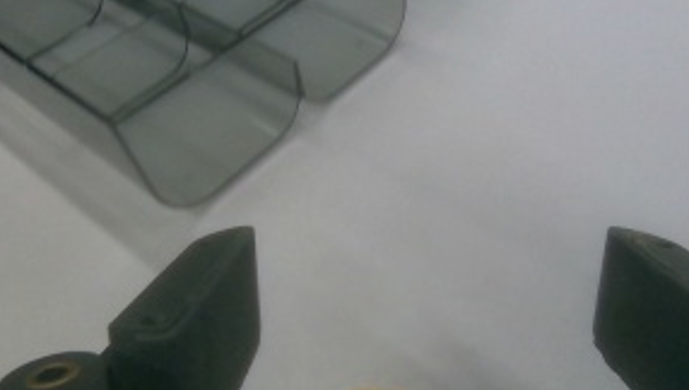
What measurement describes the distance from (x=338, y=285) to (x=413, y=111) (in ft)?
0.247

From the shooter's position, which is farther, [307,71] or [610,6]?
[610,6]

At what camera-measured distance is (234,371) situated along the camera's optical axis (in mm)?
80

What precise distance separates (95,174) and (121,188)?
0.043ft

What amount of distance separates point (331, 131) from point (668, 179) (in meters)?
0.114

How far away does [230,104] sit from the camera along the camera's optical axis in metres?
0.160

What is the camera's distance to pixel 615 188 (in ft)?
0.535

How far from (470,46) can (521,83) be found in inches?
1.11

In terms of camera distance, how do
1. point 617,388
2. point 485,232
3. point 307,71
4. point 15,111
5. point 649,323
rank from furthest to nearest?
1. point 15,111
2. point 307,71
3. point 485,232
4. point 617,388
5. point 649,323

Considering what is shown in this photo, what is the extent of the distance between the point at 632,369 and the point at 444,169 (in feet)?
0.339

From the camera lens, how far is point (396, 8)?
0.202m

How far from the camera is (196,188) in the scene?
0.168 meters

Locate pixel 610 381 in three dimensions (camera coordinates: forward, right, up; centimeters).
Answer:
(12.6, 6.8, -4.8)

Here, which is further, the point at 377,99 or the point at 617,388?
the point at 377,99

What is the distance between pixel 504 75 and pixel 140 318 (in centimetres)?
17.1

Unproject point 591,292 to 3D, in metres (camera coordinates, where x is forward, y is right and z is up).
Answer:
(0.141, 0.070, -0.027)

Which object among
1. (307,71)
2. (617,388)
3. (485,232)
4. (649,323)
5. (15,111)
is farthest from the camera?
(15,111)

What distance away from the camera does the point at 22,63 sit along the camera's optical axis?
0.507ft

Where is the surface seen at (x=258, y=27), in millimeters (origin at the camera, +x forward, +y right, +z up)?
(153, -24, 47)

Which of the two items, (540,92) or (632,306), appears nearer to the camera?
(632,306)

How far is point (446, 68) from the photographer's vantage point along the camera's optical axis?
205 mm

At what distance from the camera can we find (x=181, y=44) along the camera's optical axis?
0.220 metres

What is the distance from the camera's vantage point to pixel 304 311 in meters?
0.146
